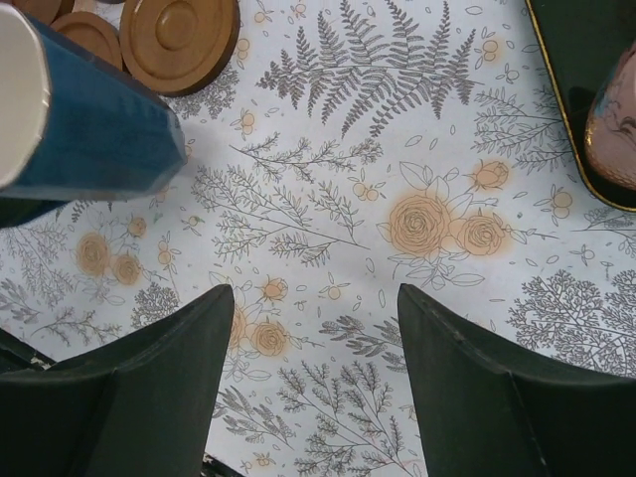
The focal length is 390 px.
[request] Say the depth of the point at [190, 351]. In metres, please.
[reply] 0.101 m
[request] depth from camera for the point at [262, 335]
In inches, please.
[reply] 12.0 in
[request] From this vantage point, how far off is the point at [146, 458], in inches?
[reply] 3.0 in
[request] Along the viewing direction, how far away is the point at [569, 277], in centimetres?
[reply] 23.9 cm
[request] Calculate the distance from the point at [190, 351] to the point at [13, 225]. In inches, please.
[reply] 7.4 in
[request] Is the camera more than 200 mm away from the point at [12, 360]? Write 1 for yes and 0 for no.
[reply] 1
